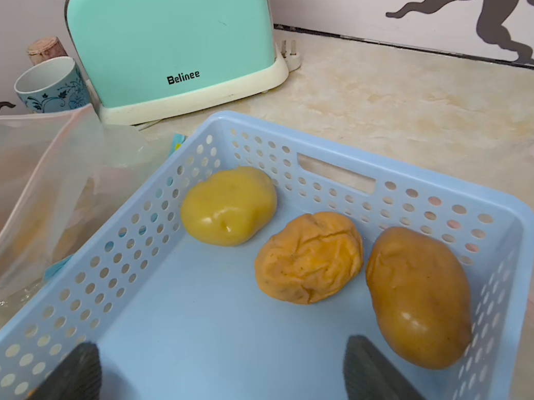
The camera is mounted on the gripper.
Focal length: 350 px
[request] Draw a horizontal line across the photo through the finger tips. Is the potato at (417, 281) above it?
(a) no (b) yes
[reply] b
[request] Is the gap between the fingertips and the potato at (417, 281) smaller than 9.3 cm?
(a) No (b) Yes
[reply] a
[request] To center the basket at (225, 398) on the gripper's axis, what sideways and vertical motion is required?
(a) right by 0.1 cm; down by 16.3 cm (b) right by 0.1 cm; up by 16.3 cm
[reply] a
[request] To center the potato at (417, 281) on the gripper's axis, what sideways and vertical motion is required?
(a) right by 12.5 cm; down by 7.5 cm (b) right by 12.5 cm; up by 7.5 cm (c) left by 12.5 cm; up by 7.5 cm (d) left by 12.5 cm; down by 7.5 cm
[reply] a
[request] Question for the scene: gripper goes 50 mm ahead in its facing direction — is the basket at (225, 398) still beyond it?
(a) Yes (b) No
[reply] a
